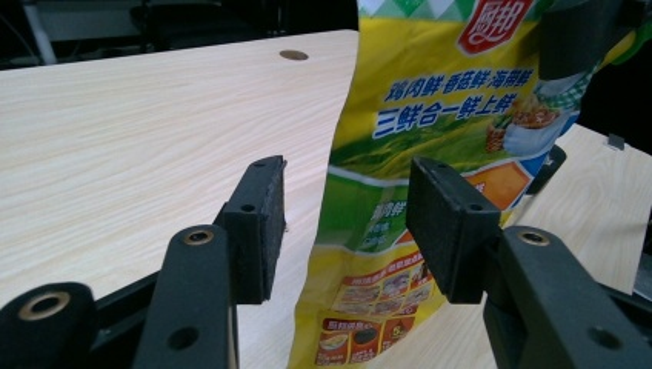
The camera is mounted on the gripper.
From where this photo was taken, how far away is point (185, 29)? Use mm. ~1144 mm
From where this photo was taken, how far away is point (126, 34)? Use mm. ~1421 mm
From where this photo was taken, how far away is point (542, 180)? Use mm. ~227 mm
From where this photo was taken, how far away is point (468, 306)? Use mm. ~234 mm
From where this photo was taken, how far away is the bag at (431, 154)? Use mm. ~100 mm
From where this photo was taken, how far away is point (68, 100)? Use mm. ~349 mm
